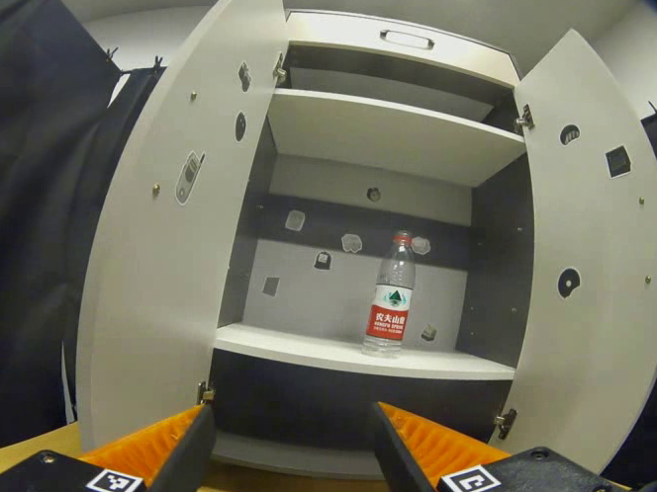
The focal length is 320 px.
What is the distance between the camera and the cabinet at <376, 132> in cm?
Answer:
From where the picture was taken, the cabinet at <376, 132> is about 54.7 centimetres away.
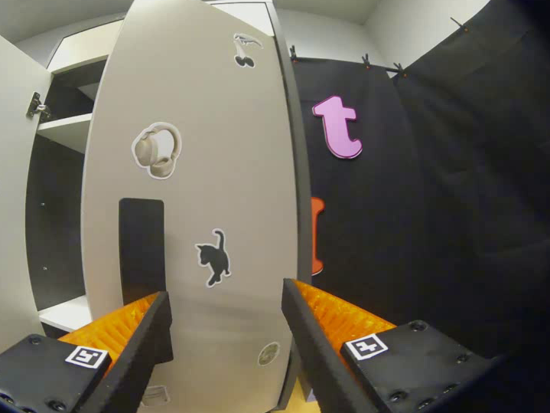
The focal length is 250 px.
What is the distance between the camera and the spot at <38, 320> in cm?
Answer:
From where the picture was taken, the spot at <38, 320> is about 28.5 centimetres away.
